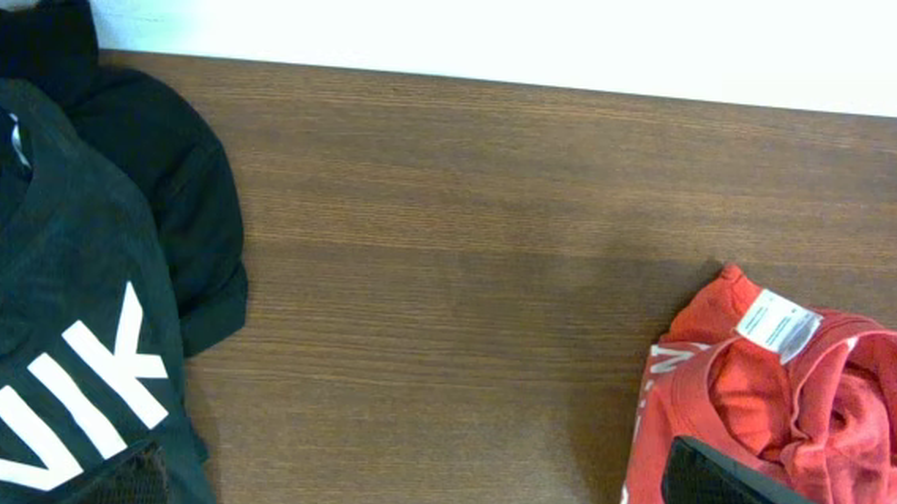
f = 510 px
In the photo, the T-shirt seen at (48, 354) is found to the left of the gripper.
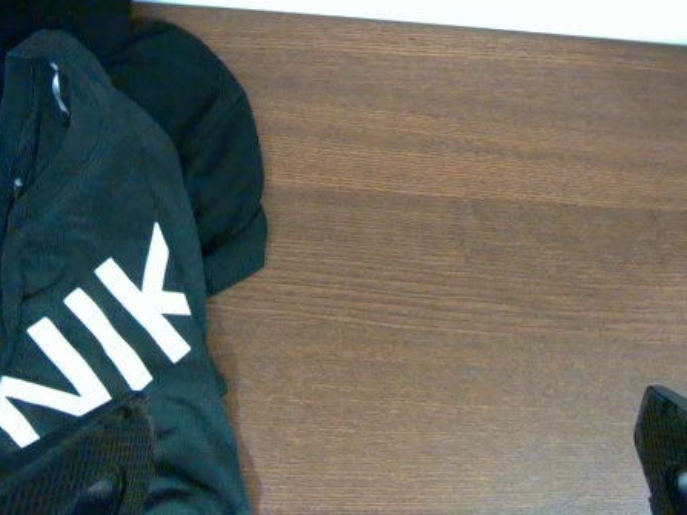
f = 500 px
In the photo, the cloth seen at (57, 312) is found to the left of the gripper.
